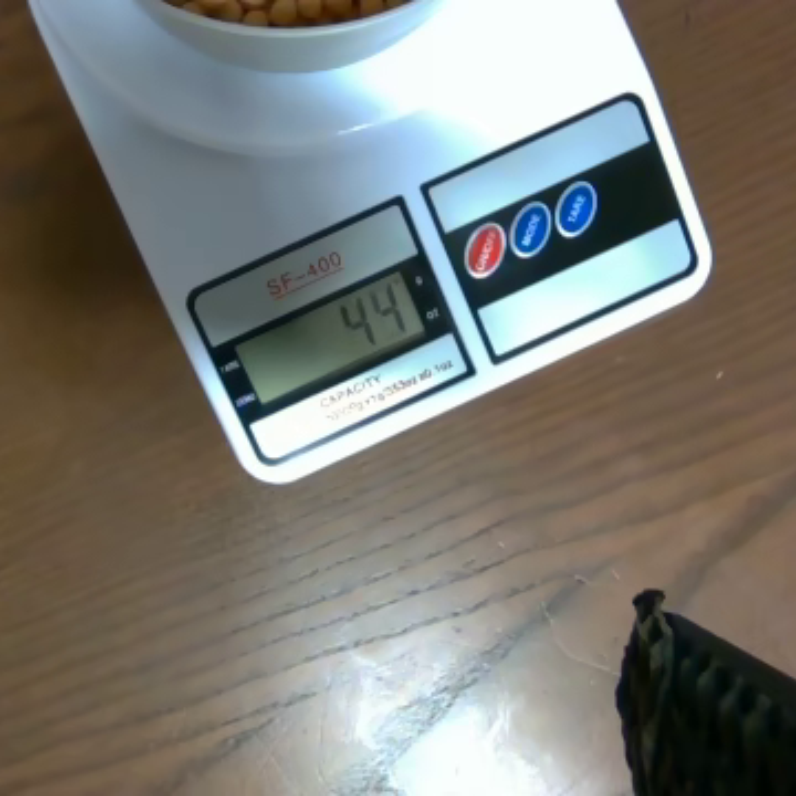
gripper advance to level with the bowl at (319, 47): 9.7 cm.
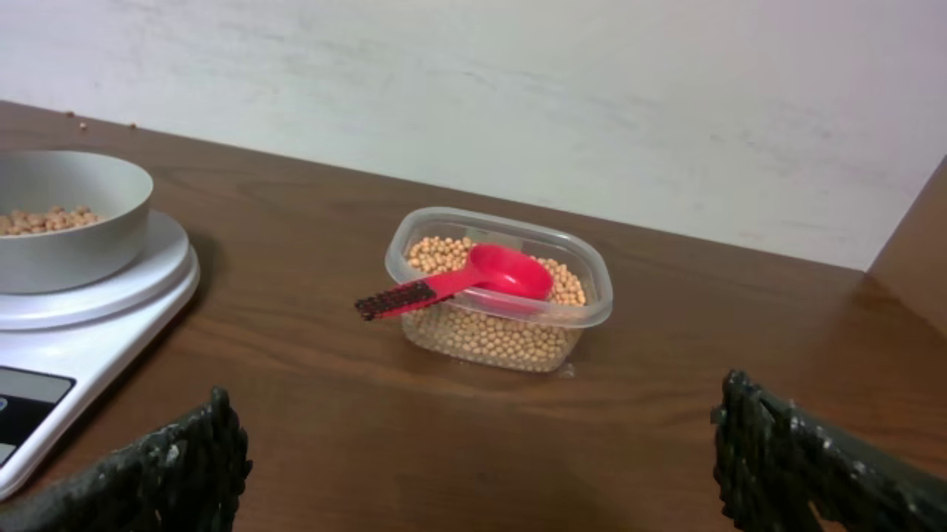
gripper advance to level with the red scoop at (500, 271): 24.5 cm.
